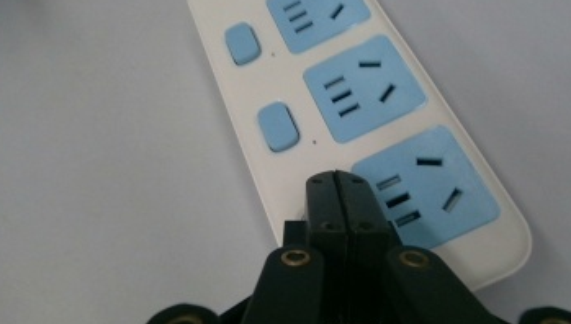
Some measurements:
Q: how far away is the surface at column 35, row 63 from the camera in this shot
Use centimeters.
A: 22.2
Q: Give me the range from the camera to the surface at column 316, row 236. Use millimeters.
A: 73
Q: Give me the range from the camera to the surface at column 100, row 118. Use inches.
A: 7.6
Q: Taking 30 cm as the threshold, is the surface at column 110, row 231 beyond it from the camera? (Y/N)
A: N.
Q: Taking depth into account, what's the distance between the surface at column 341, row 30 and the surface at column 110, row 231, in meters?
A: 0.134
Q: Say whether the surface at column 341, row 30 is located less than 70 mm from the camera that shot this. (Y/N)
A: N.
